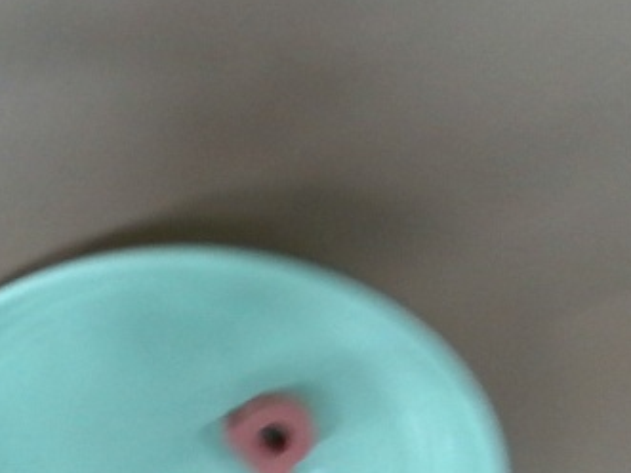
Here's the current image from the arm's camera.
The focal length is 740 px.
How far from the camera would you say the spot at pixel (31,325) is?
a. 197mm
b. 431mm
a. 197mm
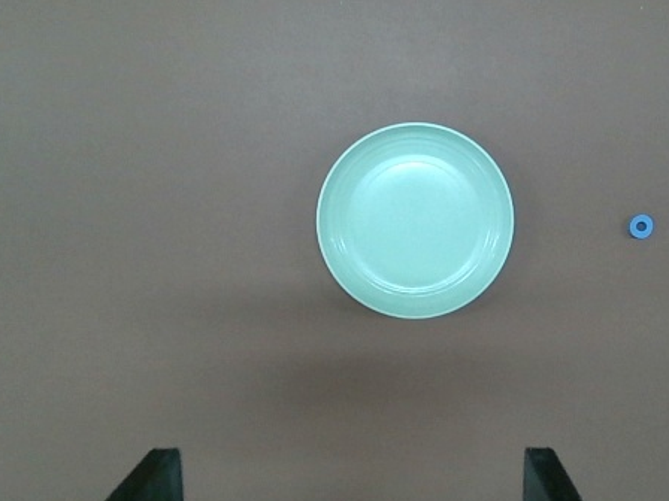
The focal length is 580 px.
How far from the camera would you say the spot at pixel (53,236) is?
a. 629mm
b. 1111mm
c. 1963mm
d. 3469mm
a. 629mm
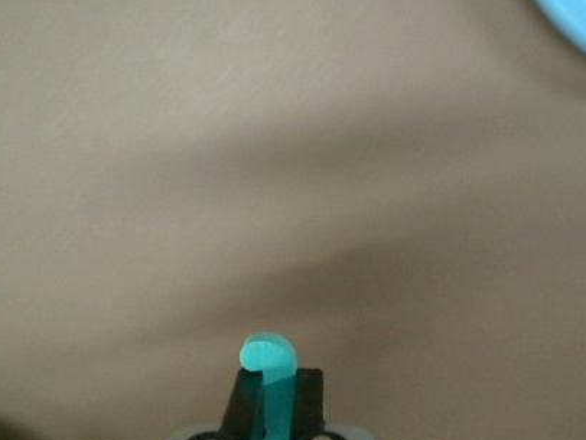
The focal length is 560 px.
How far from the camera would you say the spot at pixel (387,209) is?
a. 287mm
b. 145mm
a. 287mm
